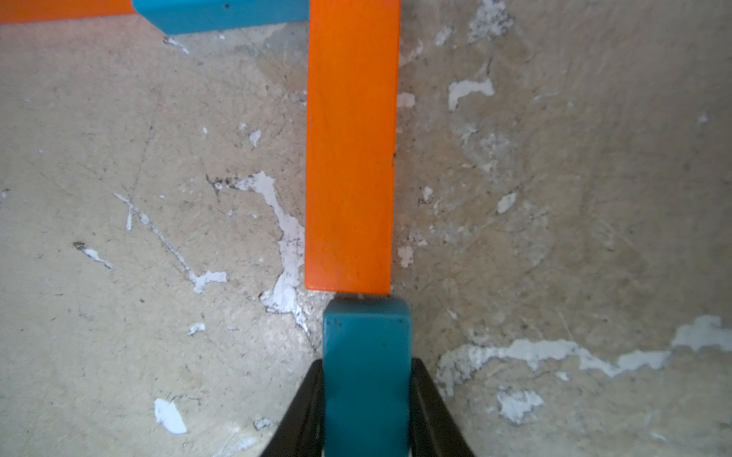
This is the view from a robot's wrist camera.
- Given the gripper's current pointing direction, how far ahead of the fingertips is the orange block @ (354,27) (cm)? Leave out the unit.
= 3.4
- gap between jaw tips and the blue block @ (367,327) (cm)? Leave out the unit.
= 2.4
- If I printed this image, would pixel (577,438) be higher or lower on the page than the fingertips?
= lower
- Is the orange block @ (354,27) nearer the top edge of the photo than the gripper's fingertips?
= yes
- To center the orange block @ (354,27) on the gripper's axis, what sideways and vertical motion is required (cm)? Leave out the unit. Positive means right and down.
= -0.4, -10.4
